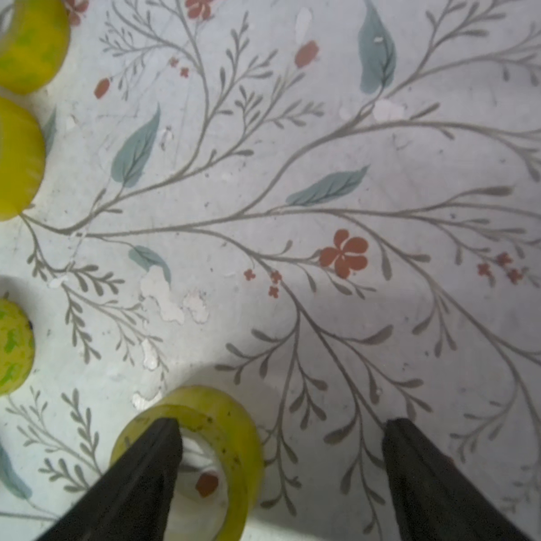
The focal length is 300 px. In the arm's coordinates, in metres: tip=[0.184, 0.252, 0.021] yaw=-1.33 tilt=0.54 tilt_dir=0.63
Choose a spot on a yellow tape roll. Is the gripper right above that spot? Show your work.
Yellow tape roll: pixel (231, 421)
Where the gripper would land: (289, 422)
Offset right in the picture ≈ -0.018 m
Offset up in the picture ≈ 0.001 m
Picture right, in the arm's axes = (cos(yaw), sin(yaw)) = (cos(-1.33), sin(-1.33)) = (0.238, -0.971)
Picture up, in the arm's axes = (-sin(yaw), cos(yaw)) = (0.971, 0.238)
Move = offset right * picture right + offset up * picture up = -0.018 * (0.238, -0.971) + 0.001 * (0.971, 0.238) = (-0.003, 0.018) m
Goal = tip + move = (0.184, 0.252) + (-0.003, 0.018) = (0.181, 0.270) m
Distance to move = sqrt((-0.003)^2 + 0.018^2) = 0.018 m
Lined up (within 0.02 m)? 0.018 < 0.02, so yes
